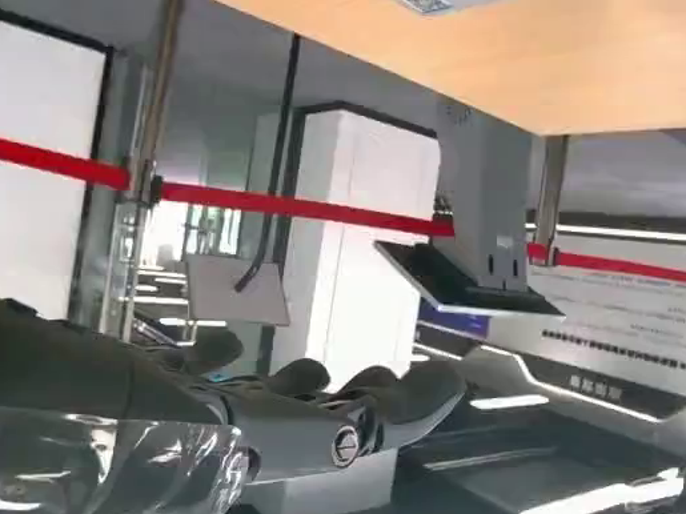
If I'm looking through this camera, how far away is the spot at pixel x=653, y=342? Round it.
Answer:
Somewhere near 19 ft.
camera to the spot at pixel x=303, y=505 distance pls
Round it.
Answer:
11 ft from the camera.
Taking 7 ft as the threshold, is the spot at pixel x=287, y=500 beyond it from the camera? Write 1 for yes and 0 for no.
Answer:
1
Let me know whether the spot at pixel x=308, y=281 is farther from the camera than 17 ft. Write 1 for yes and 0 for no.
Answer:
0
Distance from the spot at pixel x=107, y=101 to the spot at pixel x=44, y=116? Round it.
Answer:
approx 1 ft
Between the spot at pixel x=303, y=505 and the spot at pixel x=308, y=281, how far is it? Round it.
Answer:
That's roughly 4 ft.
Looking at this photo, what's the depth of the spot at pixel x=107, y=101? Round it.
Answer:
It's roughly 10 ft from the lens.
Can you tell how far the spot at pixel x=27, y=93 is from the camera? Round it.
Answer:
10 ft from the camera.
